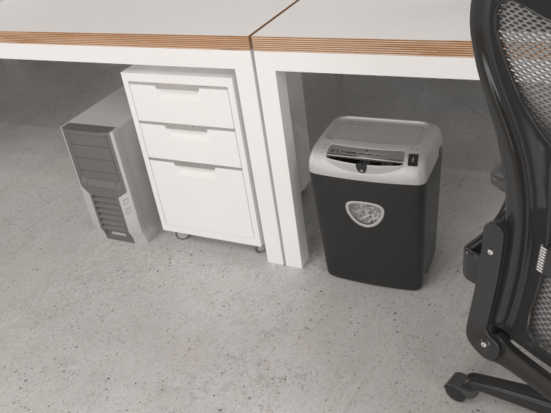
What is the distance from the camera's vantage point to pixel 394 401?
1.54 m

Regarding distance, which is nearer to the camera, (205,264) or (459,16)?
(459,16)

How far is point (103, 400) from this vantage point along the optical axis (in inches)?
65.6

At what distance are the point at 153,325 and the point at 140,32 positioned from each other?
0.86 metres

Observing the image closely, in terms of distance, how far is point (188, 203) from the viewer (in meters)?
2.08

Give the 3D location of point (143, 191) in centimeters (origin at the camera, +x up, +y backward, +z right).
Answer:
(5, -220, -46)

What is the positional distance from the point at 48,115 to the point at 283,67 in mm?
2191

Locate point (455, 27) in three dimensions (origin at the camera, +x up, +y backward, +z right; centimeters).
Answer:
(43, -148, 43)

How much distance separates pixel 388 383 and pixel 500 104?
0.89m

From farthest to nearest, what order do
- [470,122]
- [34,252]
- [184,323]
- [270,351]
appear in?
[470,122]
[34,252]
[184,323]
[270,351]

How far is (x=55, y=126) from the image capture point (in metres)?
3.27

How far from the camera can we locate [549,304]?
1.00 metres

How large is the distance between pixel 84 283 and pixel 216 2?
102 cm

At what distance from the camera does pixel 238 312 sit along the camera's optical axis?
1.88m

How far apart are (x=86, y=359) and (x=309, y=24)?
3.69ft

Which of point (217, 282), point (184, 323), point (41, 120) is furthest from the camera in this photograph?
point (41, 120)

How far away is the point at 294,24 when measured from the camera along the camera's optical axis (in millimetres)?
1666

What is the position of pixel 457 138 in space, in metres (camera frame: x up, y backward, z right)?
(0.29, -2.61, 0.77)

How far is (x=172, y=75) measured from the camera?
5.94ft

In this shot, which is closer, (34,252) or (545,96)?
(545,96)

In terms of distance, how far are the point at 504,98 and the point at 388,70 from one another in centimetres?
61

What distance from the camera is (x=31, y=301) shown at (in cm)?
206

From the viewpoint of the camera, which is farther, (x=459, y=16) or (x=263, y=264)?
(x=263, y=264)
